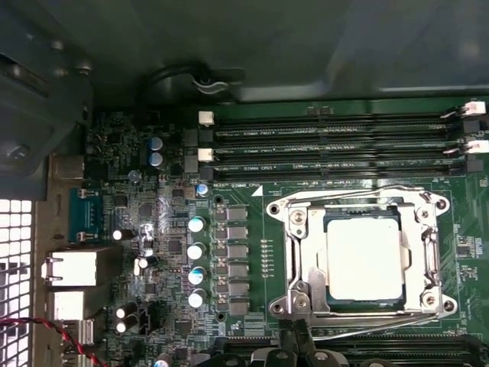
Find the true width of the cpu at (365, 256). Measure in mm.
Close to 39 mm.
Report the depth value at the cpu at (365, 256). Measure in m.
Roughly 0.162 m.
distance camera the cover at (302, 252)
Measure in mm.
The depth is 166 mm.
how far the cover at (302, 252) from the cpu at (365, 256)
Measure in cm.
They're about 3.4 cm apart.
